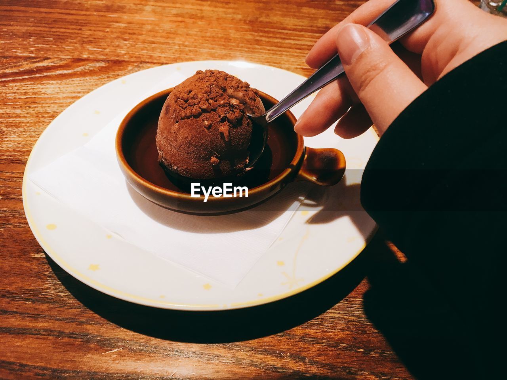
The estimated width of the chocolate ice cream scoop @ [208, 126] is 62 mm.
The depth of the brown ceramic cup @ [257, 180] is 280 mm.
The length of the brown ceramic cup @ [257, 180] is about 134 mm.
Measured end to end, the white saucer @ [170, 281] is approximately 185 mm.
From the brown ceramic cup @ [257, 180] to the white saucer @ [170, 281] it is 87 mm.
